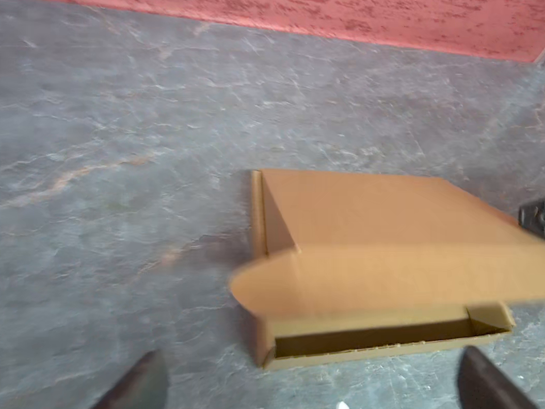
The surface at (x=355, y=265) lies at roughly 17.3 centimeters from the camera.
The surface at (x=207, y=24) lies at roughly 49.3 centimeters from the camera.
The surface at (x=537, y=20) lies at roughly 60.2 centimeters from the camera.
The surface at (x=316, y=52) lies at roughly 50.6 centimeters from the camera.
